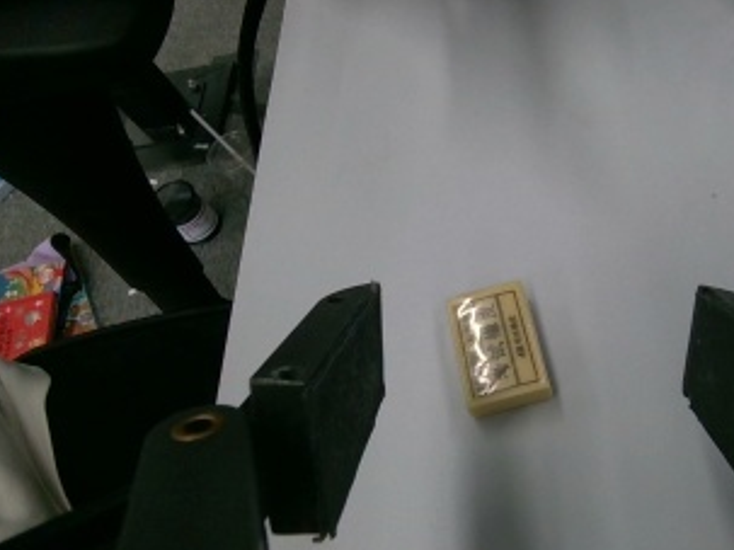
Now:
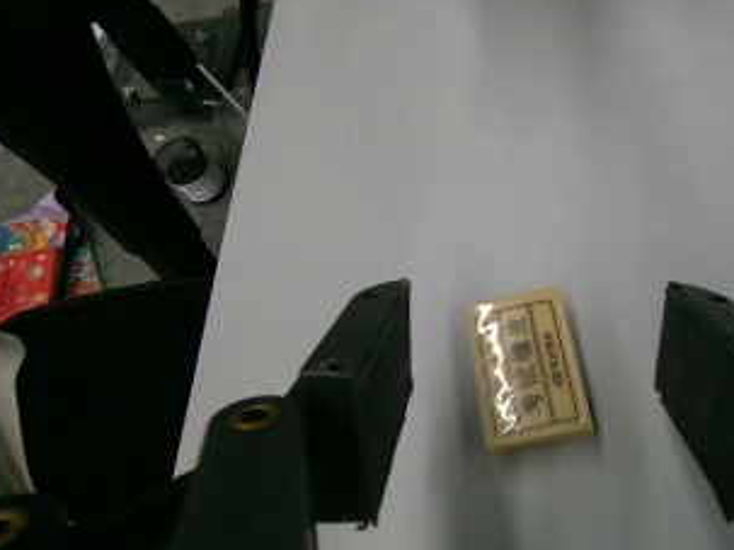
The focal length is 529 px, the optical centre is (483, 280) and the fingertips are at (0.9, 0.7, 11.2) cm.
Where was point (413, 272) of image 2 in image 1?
[395, 277]
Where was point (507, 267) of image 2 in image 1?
[479, 268]
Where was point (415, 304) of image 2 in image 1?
[387, 306]
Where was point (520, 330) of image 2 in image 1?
[490, 315]
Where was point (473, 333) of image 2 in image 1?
[453, 319]
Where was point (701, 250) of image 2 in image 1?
[639, 248]
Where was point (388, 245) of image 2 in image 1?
[378, 255]
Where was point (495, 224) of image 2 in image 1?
[468, 233]
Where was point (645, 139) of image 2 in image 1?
[589, 160]
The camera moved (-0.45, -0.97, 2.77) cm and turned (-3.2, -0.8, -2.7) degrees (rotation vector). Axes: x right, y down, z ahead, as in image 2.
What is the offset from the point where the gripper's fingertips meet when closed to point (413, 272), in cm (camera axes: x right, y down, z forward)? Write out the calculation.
Match in image 1: (395, 277)
Lens distortion: small
With the camera's turn undone = (395, 277) rotated by (3.2, 0.8, 2.7) degrees = (403, 243)
Disparity in y = 243 - 272 = -29 px
Pixels from centre = 243 - 280 = -37 px
Depth = (focal length * move down - pixels from centre * move ahead) / disparity = (529 * (-0.97) - (-37) * 2.77) / (-29) = (-513.13 - (-102.49)) / (-29) = -410.64 / (-29) = 14.2 cm
Right of the camera = (x - centre x) * depth / focal length = (413 - 483) * 14.2 / 529 = -1.9 cm
Down from the camera = (y - centre y) * depth / focal length = (272 - 280) * 14.2 / 529 = -0.2 cm
Offset = (right, down, depth) - fingertips = (-1.9, -0.2, 14.2) - (0.9, 0.7, 11.2) = (-2.8, -0.9, 3.0) cm
Is that point where the fingertips would close? no
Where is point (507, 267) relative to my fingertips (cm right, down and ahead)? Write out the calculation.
Match in image 1: (479, 268)
Lens distortion: small
With the camera's turn undone = (479, 268) rotated by (3.2, 0.8, 2.7) degrees = (488, 238)
Disparity in y = 238 - 267 = -29 px
Pixels from centre = 238 - 280 = -42 px
Depth = (focal length * move down - pixels from centre * move ahead) / disparity = (529 * (-0.97) - (-42) * 2.77) / (-29) = (-513.13 - (-116.34)) / (-29) = -396.79 / (-29) = 13.7 cm
Right of the camera = (x - centre x) * depth / focal length = (507 - 483) * 13.7 / 529 = 0.6 cm
Down from the camera = (y - centre y) * depth / focal length = (267 - 280) * 13.7 / 529 = -0.3 cm
Offset = (right, down, depth) - fingertips = (0.6, -0.3, 13.7) - (0.9, 0.7, 11.2) = (-0.3, -1.0, 2.5) cm
Is that point where the fingertips would close? no
